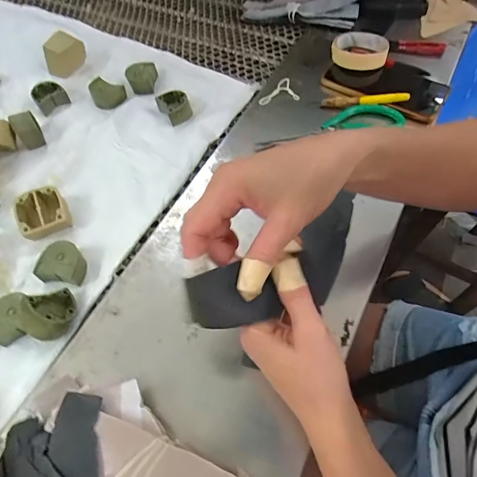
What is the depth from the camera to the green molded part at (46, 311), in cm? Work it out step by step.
Opposite edges: (18, 313), (76, 313)
Physical size parallel to the image plane ≈ 5.7 cm
Size in the image = 76 - 18 = 58 px
Focal length ≈ 360 px
Distance = focal length · physical size / size in the image = 360 · 5.7 / 58 = 35.4 cm
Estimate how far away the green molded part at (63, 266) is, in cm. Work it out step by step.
Opposite edges: (34, 267), (87, 267)
Physical size parallel to the image plane ≈ 5.8 cm
Size in the image = 87 - 34 = 53 px
Distance = focal length · physical size / size in the image = 360 · 5.8 / 53 = 39.4 cm
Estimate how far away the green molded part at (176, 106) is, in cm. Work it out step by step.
Opposite edges: (166, 91), (181, 123)
Physical size parallel to the image plane ≈ 5.1 cm
Size in the image = √((181 - 166)² + (123 - 91)²) = 35 px
Distance = focal length · physical size / size in the image = 360 · 5.1 / 35 = 52.5 cm
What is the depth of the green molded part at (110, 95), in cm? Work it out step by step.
Opposite edges: (89, 92), (126, 93)
Physical size parallel to the image plane ≈ 5.4 cm
Size in the image = √((126 - 89)² + (93 - 92)²) = 37 px
Distance = focal length · physical size / size in the image = 360 · 5.4 / 37 = 52.5 cm
